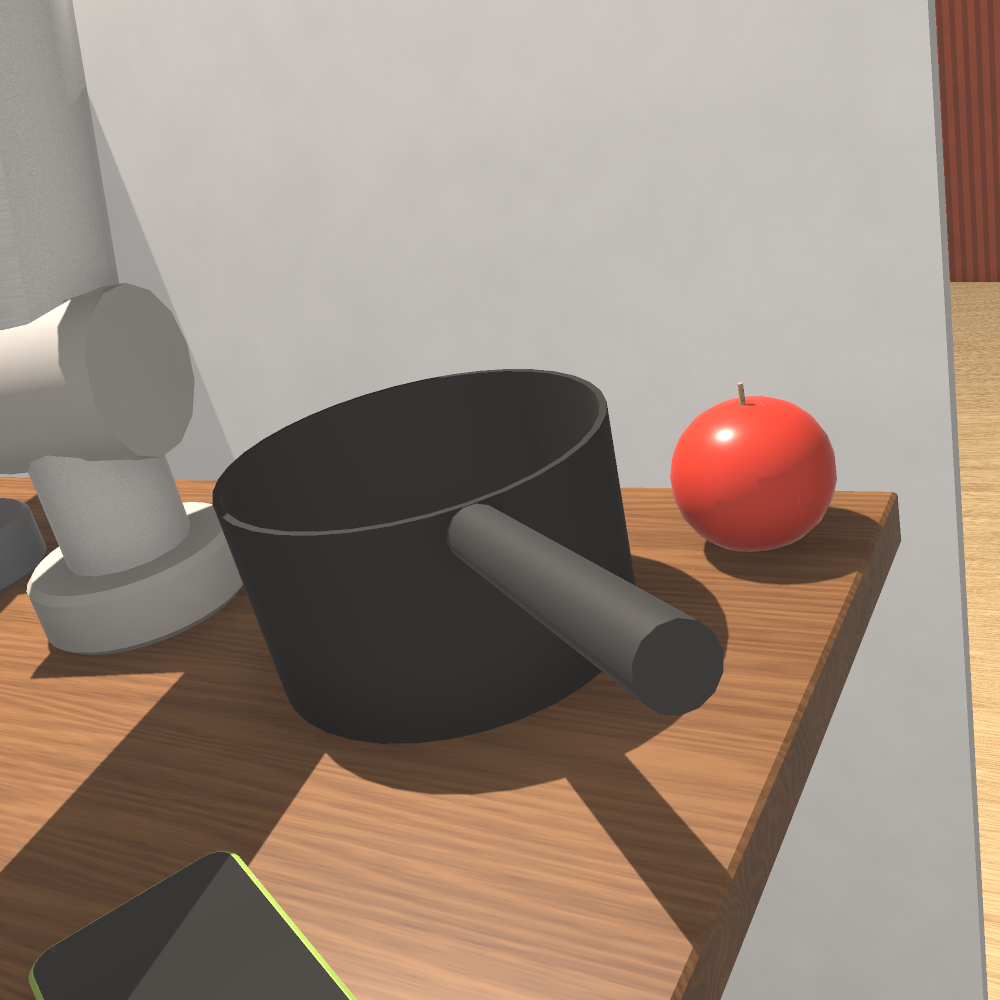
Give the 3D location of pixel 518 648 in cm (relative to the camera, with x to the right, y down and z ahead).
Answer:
(0.7, 5.7, 42.2)

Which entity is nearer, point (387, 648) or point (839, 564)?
point (387, 648)

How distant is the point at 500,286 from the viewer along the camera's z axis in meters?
0.710

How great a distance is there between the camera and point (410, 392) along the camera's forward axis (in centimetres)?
54.6

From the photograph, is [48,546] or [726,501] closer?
[726,501]

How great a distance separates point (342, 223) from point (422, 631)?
416mm

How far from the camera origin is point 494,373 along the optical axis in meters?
0.534

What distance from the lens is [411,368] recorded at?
30.47 inches

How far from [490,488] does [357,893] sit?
24.3 cm

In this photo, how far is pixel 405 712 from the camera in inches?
16.84

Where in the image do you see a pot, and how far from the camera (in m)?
(407, 587), 0.403 m

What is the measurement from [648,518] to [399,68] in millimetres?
322

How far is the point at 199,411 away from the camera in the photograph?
35.28 inches

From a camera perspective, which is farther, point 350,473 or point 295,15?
point 295,15

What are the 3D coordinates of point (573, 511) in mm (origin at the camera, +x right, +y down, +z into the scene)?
(28, 4, 422)

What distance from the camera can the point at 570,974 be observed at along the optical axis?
1.036ft

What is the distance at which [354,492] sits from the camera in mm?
552

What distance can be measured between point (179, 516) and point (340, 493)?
0.323 ft
